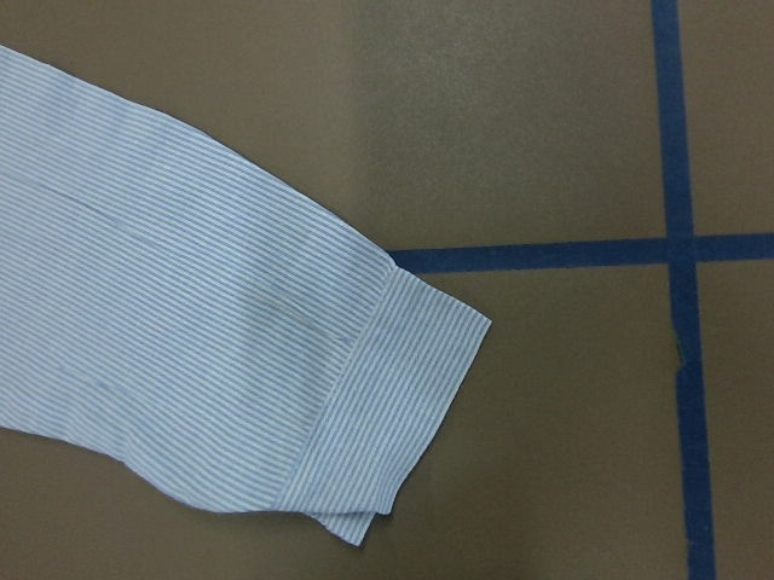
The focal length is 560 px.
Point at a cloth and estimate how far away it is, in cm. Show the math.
Position in the image: (206, 332)
Endpoints: (126, 466), (254, 164)
Span in pixels = sqrt((254 - 126)^2 + (466 - 164)^2) = 328 px
Actual span ≈ 13.4 cm
Depth = focal length * actual span / span in pixels = 560 * 13.4 / 328 = 22.9 cm
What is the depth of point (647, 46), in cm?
21.9
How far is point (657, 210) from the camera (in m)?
0.214
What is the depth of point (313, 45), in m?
0.238
